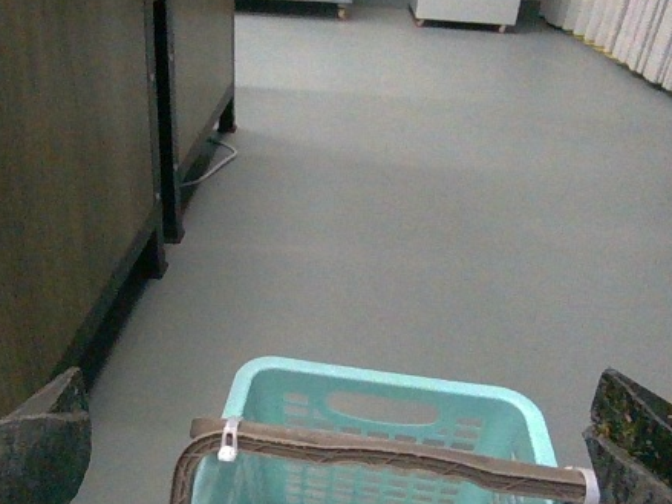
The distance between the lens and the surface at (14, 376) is 56.0 cm.
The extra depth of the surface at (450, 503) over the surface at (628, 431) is 53.5 cm.
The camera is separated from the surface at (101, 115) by 75.3 cm.
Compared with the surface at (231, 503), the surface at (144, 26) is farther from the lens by 39.2 cm.
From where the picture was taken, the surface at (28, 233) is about 57.3 cm away.
